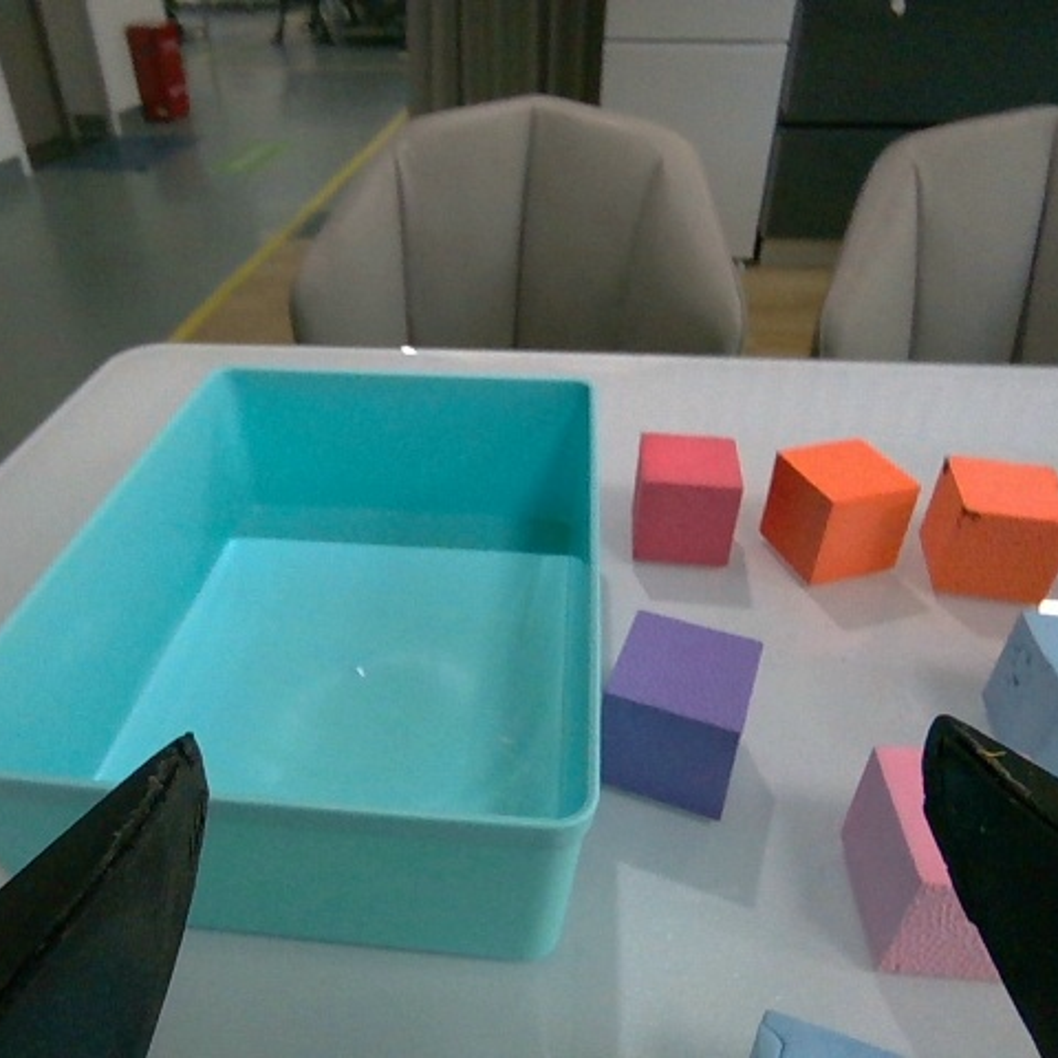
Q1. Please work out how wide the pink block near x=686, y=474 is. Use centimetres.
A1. 5.9 centimetres

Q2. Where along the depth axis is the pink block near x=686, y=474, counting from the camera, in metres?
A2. 0.514 metres

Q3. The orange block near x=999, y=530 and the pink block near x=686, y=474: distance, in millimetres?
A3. 171 millimetres

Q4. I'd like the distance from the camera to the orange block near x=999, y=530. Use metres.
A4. 0.481 metres

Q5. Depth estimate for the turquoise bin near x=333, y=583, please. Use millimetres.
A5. 533 millimetres

